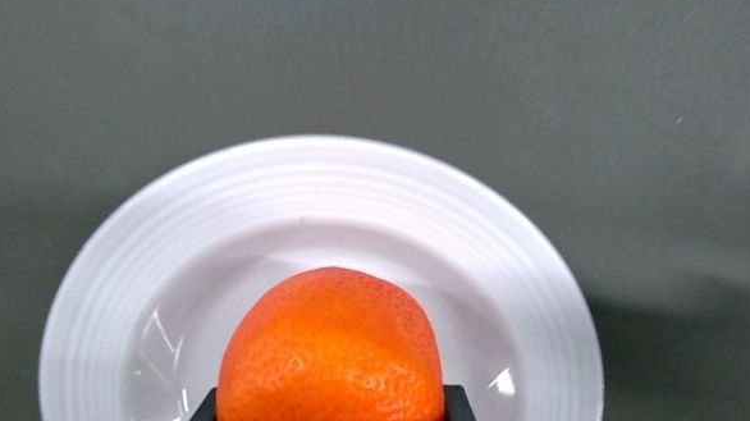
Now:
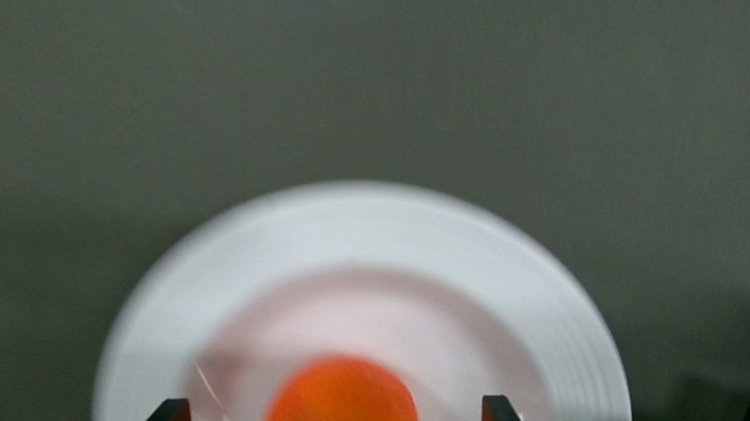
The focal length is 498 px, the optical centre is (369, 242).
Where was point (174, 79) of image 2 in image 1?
[101, 28]
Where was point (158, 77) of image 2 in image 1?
[83, 26]
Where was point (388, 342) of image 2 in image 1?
hidden
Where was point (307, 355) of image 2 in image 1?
hidden
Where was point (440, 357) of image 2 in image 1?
hidden
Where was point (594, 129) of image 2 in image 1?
[559, 68]
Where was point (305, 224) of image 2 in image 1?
[249, 180]
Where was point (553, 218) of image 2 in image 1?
[519, 166]
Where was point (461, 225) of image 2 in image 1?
[417, 175]
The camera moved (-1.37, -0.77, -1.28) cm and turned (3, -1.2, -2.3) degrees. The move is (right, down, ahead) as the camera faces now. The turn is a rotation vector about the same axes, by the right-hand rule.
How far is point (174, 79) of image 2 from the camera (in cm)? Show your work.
Match in image 1: (101, 28)
Lens distortion: small
With the camera's turn undone = (101, 28) rotated by (-3, 1.2, 2.3) degrees = (128, 50)
Shift in x = 128 − 174 = -46 px
Pixels from centre = 128 − 369 = -241 px
Depth = (focal length × move right − pixels from centre × move ahead) ÷ shift = (498 × (-1.37) − (-241) × (-1.28)) ÷ (-46) = (-682.26 − 308.48) ÷ (-46) = -990.74 ÷ (-46) = 21.5 cm
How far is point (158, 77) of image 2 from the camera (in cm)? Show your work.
Match in image 1: (83, 26)
Lens distortion: small
With the camera's turn undone = (83, 26) rotated by (-3, 1.2, 2.3) degrees = (111, 48)
Shift in x = 111 − 158 = -47 px
Pixels from centre = 111 − 369 = -258 px
Depth = (focal length × move right − pixels from centre × move ahead) ÷ shift = (498 × (-1.37) − (-258) × (-1.28)) ÷ (-47) = (-682.26 − 330.24) ÷ (-47) = -1012.5 ÷ (-47) = 21.5 cm
